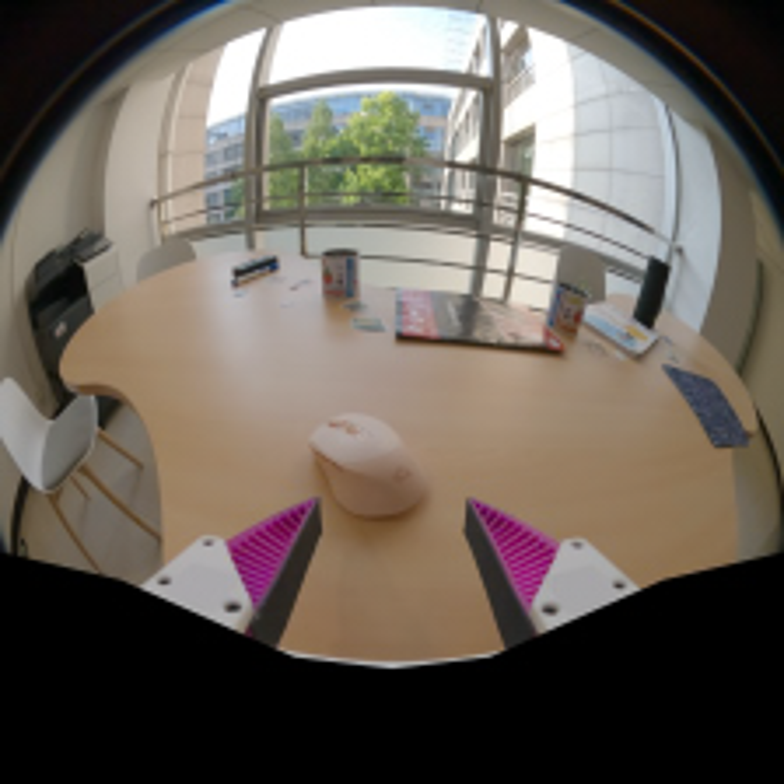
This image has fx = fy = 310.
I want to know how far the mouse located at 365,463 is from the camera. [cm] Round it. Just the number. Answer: 22
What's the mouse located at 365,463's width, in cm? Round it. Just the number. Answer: 7
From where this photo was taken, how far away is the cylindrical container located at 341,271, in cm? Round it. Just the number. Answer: 52
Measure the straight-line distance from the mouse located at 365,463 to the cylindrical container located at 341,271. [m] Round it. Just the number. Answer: 0.41
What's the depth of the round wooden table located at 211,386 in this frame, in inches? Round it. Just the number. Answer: 13
